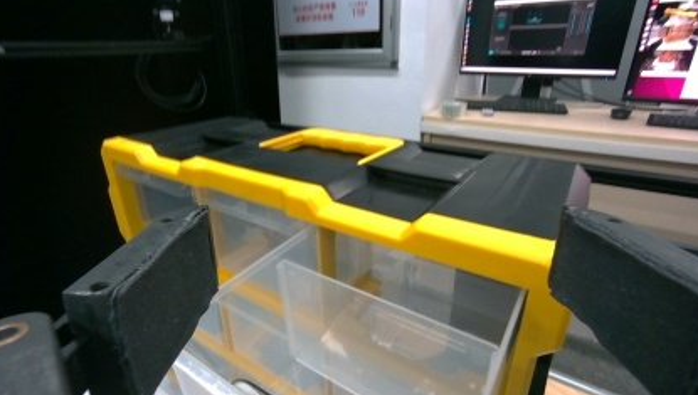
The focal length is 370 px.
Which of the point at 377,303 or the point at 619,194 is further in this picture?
the point at 619,194

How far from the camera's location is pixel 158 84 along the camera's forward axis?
1.287 metres

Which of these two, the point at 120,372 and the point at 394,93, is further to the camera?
the point at 394,93

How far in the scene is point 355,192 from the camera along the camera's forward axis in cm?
23.0

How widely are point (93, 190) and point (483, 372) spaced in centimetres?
143.5

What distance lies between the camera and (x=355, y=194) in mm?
228

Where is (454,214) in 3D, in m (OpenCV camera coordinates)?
(0.053, 0.008, 0.182)

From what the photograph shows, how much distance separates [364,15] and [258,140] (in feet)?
3.865

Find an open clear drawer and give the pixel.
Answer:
(364, 331)

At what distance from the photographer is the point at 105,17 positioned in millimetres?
1103

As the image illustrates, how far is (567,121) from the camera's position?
1.243 metres

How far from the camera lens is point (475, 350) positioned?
0.141 meters

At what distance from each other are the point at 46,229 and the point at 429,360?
1.423m

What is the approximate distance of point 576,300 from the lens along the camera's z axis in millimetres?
86

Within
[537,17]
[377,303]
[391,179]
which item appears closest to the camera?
[377,303]

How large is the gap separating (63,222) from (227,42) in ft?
2.752

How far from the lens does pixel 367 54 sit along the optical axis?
1368mm

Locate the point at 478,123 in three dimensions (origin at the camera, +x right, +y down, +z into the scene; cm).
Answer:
(45.5, -26.0, 128.1)
